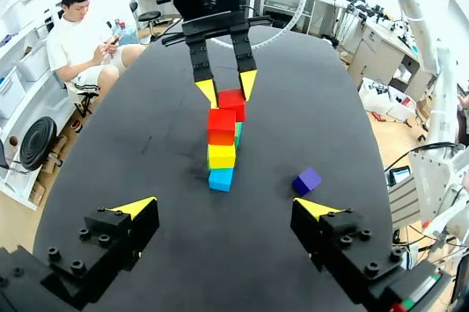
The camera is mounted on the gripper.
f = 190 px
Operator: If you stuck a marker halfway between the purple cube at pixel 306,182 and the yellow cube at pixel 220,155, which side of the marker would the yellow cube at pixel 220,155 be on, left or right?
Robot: left
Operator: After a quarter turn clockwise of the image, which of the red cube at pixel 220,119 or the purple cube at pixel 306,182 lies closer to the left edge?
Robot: the purple cube
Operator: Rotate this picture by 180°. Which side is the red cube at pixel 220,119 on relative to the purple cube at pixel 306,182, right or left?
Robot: right
